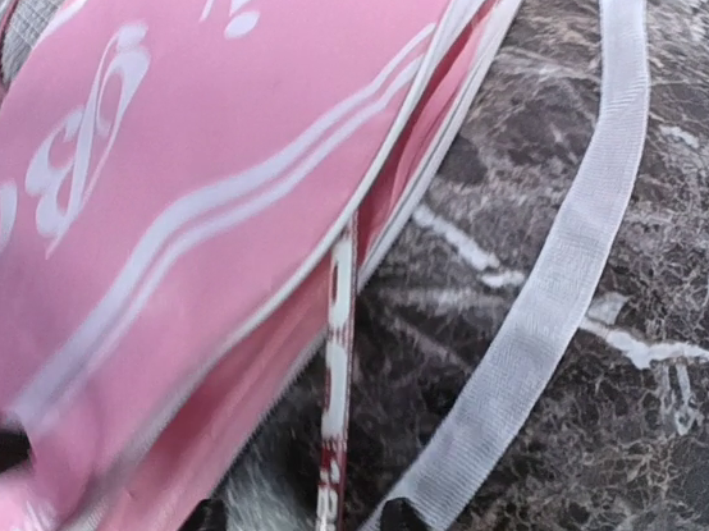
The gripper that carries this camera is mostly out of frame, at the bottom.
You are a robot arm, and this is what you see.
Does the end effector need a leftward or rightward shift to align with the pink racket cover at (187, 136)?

left

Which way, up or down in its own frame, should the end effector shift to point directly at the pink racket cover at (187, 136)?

up

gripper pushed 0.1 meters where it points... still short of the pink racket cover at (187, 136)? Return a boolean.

false

